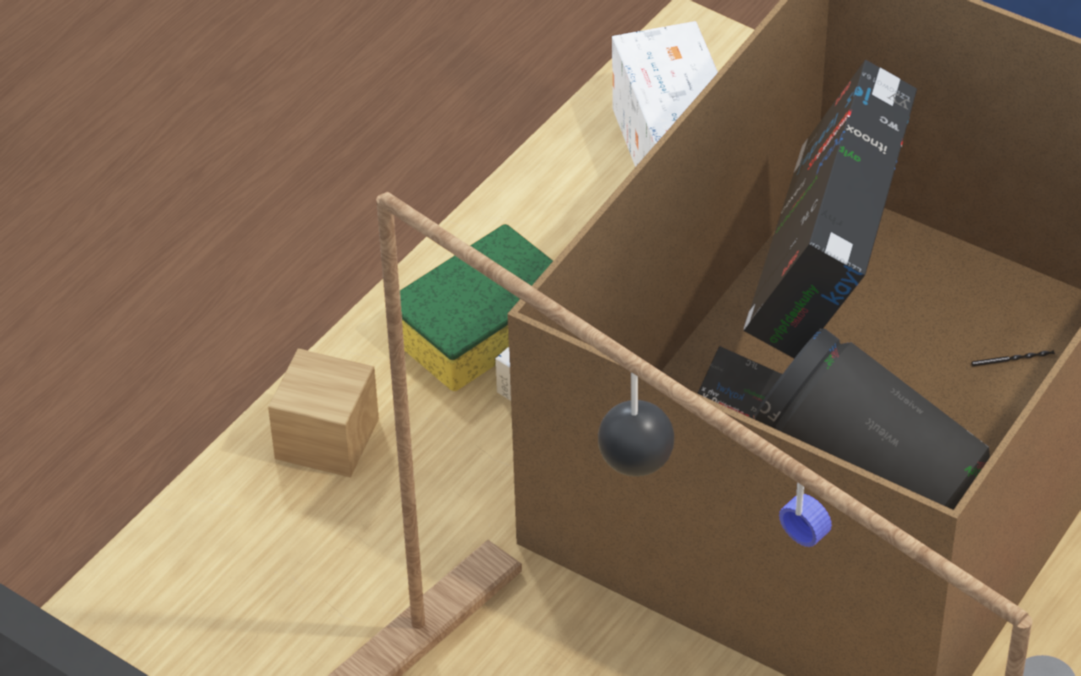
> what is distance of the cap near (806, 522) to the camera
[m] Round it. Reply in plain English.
Roughly 1.5 m from the viewpoint.
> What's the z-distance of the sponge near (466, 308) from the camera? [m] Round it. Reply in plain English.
2.0 m, roughly.
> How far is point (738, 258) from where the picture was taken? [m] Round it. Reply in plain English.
It's about 2.1 m away.
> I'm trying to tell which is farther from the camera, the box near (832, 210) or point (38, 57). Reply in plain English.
Point (38, 57), by depth.
